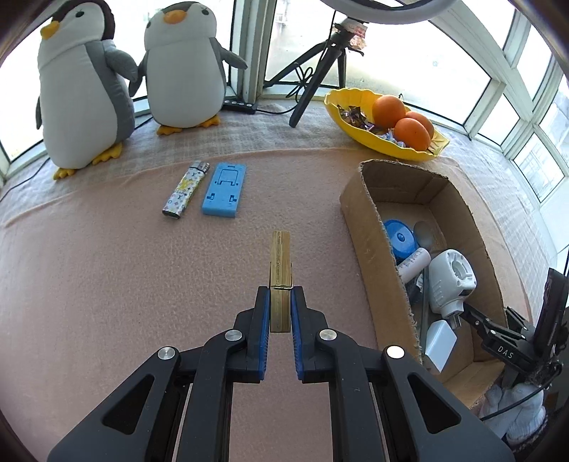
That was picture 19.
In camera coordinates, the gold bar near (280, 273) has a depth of 122 millimeters.
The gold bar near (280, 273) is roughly 13 millimeters across.
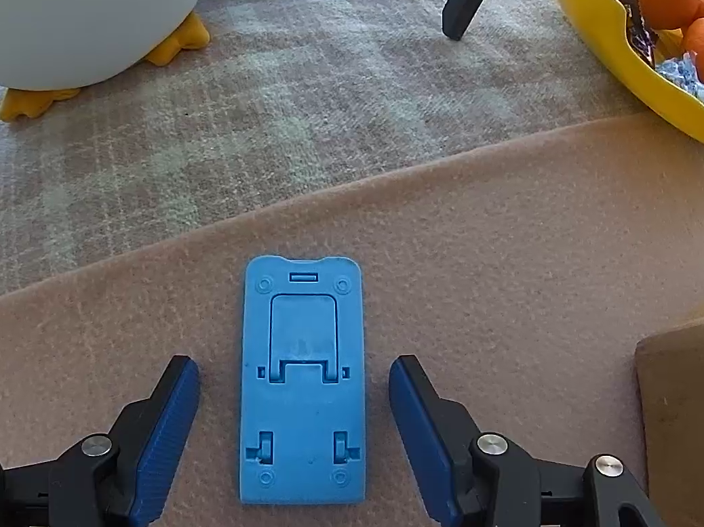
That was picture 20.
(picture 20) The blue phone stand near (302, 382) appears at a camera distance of 118 millimeters.
